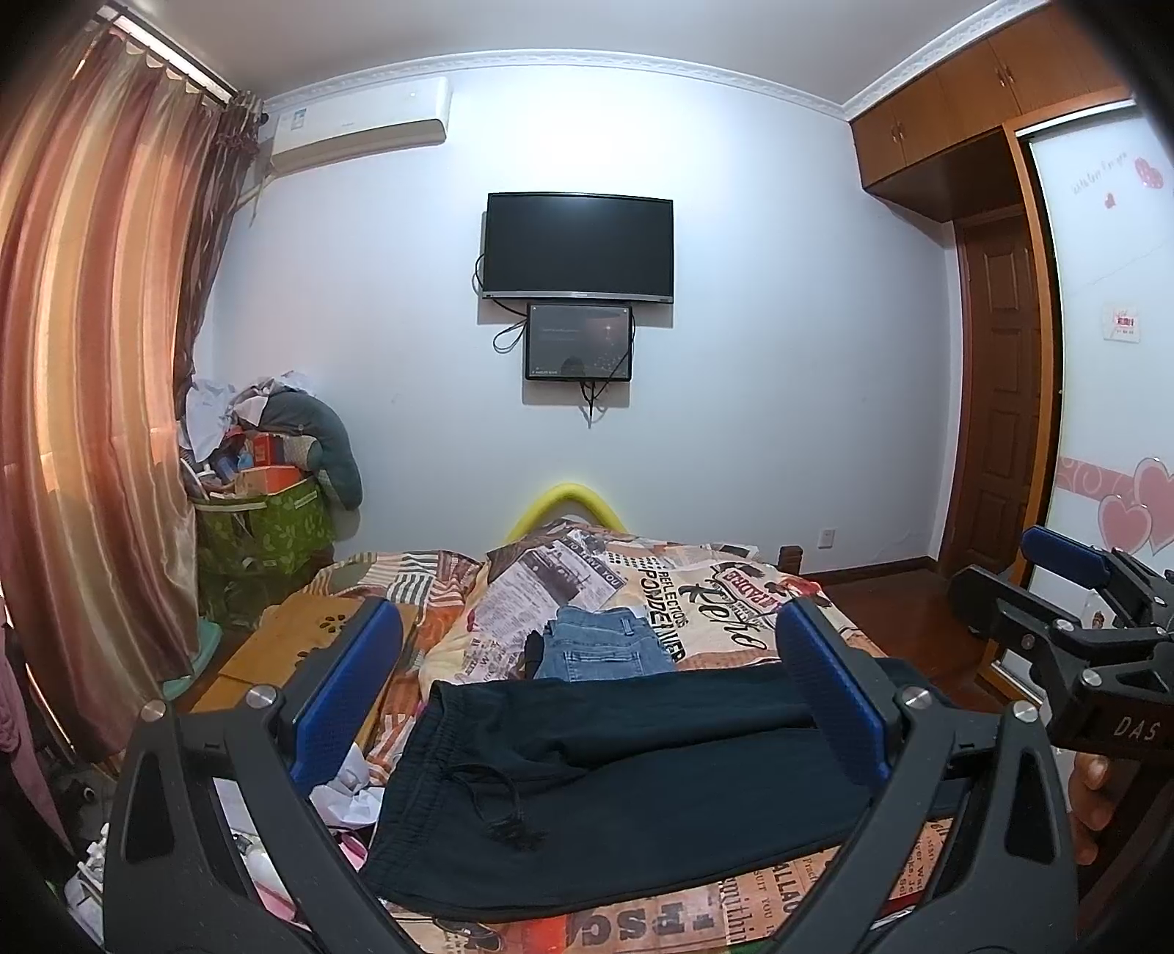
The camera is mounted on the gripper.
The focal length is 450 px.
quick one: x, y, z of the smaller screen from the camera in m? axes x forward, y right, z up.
1.538, -0.031, 0.458

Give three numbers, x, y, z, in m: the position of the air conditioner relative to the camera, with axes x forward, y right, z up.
1.149, -0.853, 1.305

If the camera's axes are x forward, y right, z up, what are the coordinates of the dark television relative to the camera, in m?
1.448, -0.031, 0.796

